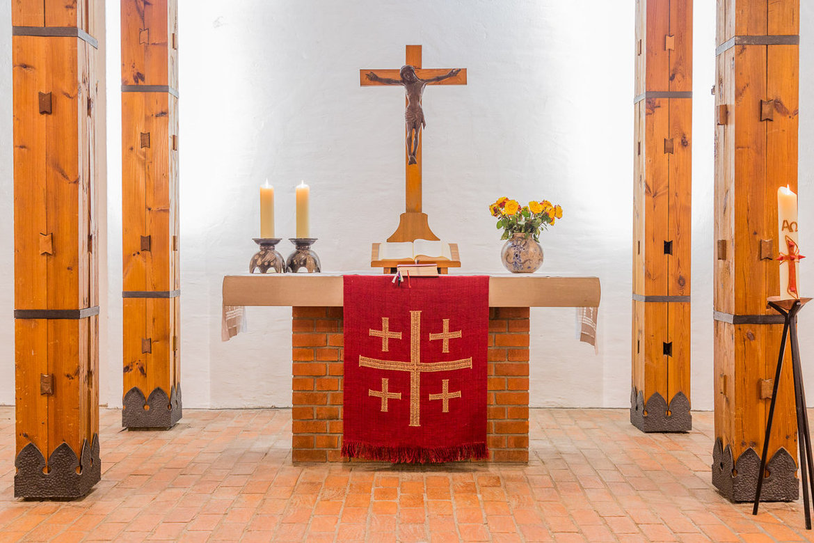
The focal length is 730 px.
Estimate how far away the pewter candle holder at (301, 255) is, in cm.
402.0
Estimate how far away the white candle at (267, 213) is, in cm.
399.4
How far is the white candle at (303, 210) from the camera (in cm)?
401.2
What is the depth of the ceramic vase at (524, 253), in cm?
391.8
